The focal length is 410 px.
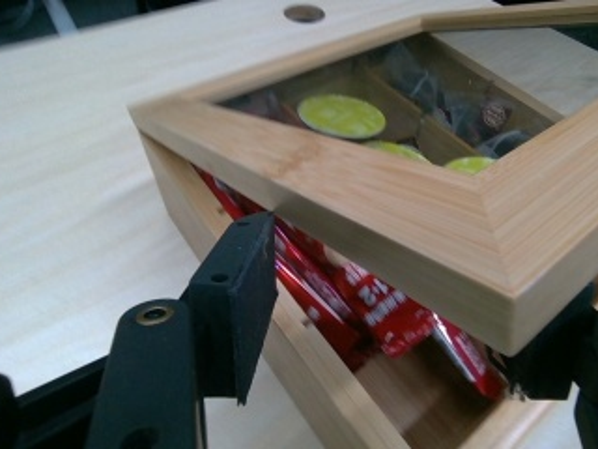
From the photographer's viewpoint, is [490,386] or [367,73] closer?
[490,386]

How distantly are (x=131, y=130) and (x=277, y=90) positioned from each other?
0.156 m

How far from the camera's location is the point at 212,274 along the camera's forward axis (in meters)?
0.075

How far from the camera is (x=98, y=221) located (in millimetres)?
289

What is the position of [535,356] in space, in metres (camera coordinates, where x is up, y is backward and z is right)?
(-0.023, -0.067, 0.041)

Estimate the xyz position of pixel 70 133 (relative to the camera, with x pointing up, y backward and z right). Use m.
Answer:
(0.073, -0.345, -0.183)

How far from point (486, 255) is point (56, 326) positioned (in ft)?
0.821

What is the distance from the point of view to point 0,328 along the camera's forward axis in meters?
0.242

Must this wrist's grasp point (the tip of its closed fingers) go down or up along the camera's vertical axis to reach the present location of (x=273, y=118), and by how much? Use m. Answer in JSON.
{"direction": "up", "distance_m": 0.071}

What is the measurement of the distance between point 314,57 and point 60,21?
182.8cm

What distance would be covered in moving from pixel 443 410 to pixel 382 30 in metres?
0.255

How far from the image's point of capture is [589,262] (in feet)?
0.212

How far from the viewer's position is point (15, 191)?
30.6 centimetres

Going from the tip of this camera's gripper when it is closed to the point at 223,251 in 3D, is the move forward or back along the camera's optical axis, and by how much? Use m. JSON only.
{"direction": "back", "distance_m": 0.029}

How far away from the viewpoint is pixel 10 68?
15.83 inches

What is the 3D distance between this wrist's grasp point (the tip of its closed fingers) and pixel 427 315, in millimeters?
66

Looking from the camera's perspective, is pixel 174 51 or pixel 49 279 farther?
pixel 174 51

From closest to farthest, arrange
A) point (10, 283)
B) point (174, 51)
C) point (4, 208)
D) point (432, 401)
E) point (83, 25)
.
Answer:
point (432, 401), point (10, 283), point (4, 208), point (174, 51), point (83, 25)

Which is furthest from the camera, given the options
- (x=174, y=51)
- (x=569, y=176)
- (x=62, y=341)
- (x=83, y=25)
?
(x=83, y=25)

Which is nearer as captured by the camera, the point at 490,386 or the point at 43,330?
the point at 490,386

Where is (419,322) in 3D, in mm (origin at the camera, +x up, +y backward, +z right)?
(-40, -160, 49)

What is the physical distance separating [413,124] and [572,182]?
0.187m

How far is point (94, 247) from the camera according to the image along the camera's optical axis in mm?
275

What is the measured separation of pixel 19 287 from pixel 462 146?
0.274 m

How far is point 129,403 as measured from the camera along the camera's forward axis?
0.168 feet

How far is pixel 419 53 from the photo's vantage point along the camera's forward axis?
29.3cm

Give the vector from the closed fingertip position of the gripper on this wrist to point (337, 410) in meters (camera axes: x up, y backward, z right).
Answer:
(-0.059, -0.032, -0.007)
